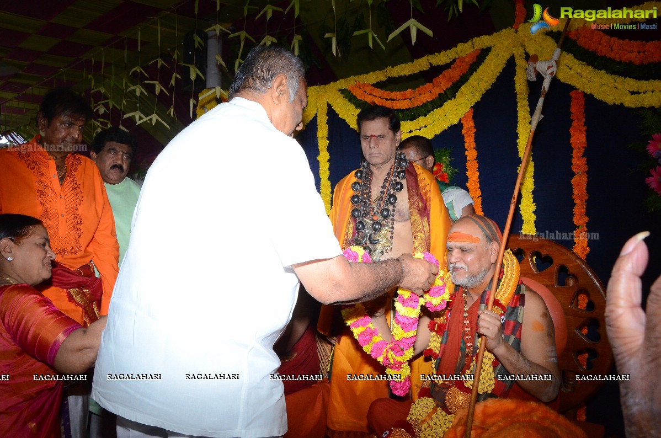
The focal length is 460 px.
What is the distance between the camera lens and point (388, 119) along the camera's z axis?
3.62 m

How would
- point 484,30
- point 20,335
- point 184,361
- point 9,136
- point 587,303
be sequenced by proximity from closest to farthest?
point 184,361, point 20,335, point 587,303, point 484,30, point 9,136

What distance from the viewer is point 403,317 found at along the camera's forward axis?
7.90 feet

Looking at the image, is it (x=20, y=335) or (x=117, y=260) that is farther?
(x=117, y=260)

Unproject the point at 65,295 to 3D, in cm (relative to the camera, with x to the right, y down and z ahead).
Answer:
(-173, 50, 304)

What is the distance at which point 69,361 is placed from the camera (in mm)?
1969

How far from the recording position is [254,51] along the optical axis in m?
1.75

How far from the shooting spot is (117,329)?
4.63 ft

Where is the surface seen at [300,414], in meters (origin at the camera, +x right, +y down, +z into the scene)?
(-0.21, 1.34, 3.19)

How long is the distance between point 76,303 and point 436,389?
7.68 feet

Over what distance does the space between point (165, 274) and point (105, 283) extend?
236 cm

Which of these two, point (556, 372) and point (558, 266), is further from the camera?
point (558, 266)

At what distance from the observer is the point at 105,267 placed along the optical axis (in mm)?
3408

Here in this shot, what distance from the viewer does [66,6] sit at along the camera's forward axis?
5.13 metres

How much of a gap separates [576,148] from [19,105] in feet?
32.2

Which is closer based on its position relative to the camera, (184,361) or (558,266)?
(184,361)

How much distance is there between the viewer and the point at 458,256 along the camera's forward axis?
8.21 feet

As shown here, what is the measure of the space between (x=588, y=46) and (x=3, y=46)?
6.93 metres

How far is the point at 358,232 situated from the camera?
346 centimetres

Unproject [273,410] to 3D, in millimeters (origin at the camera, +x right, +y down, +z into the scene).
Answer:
(-169, 573, 1389)

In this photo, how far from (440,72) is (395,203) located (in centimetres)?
179

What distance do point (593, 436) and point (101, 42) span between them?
6.86 m

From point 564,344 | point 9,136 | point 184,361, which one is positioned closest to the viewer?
point 184,361
